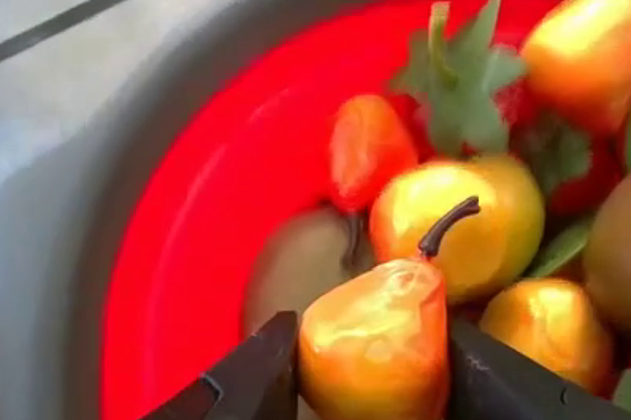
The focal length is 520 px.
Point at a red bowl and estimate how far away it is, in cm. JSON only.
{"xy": [241, 176], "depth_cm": 13.4}
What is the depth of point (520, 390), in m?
0.071
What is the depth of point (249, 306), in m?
0.130
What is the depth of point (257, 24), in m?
0.125
